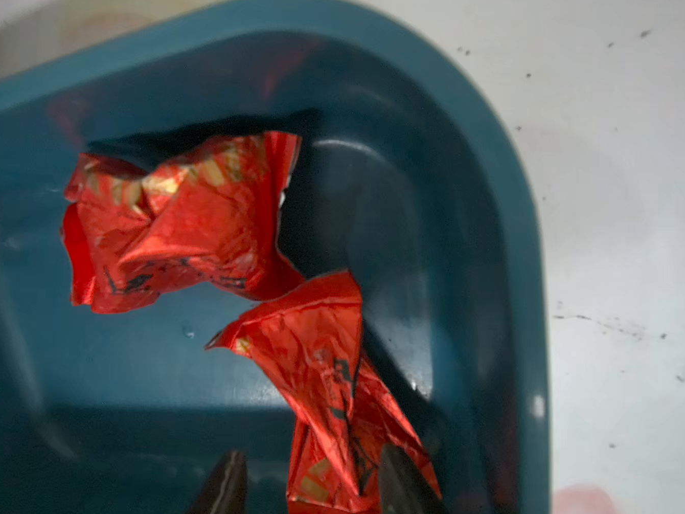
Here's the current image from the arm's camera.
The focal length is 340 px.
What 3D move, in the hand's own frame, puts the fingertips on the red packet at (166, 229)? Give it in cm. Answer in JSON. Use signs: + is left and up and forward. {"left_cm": 4.3, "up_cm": 5.3, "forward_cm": 3.3}
